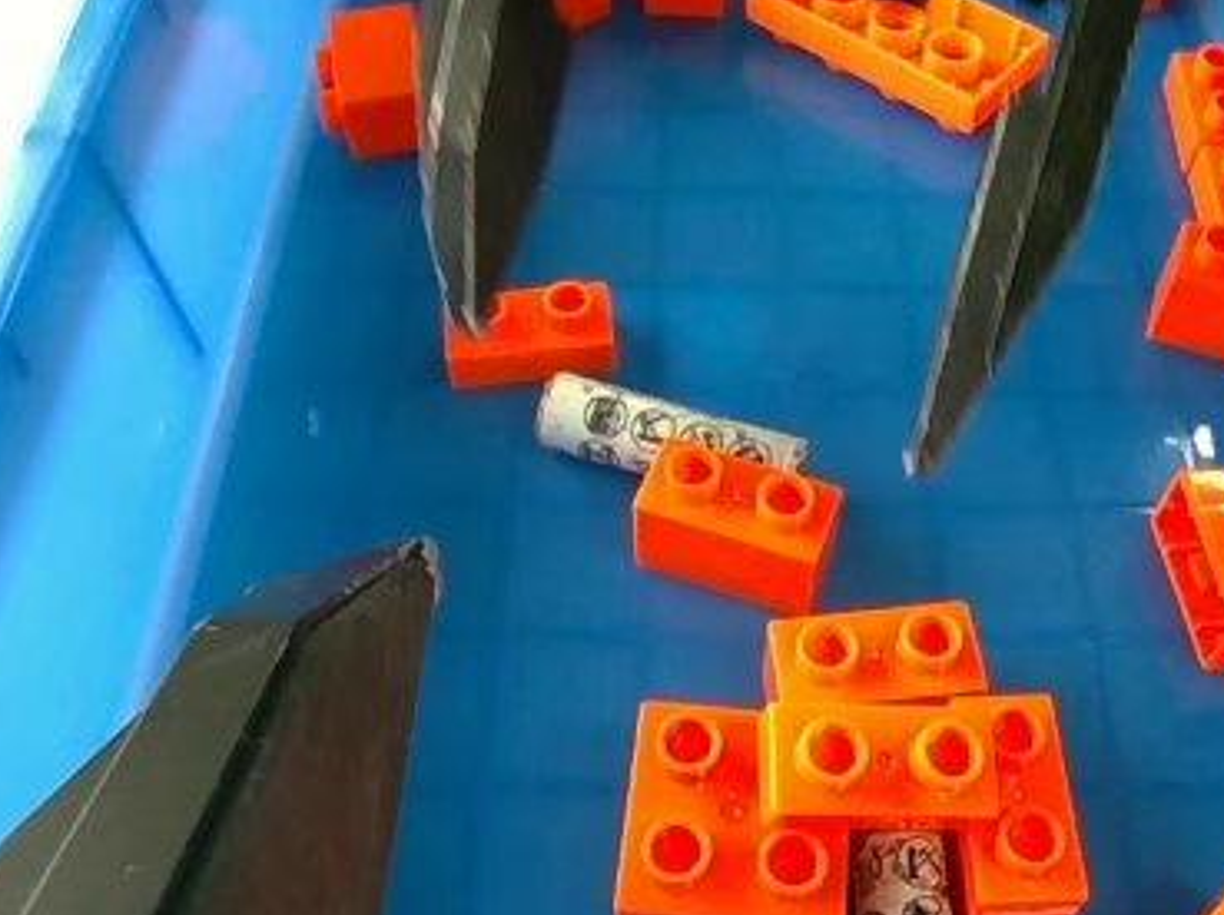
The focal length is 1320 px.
Could you tell me the width of the square orange toy brick at <731, 525>? Reply in plain English.

A gripper closing on the square orange toy brick at <731, 525> needs an opening of about 0.022 m.

Okay, and how long is the square orange toy brick at <731, 525>? Reply in plain English.

The span of the square orange toy brick at <731, 525> along its longest direction is 0.030 m.

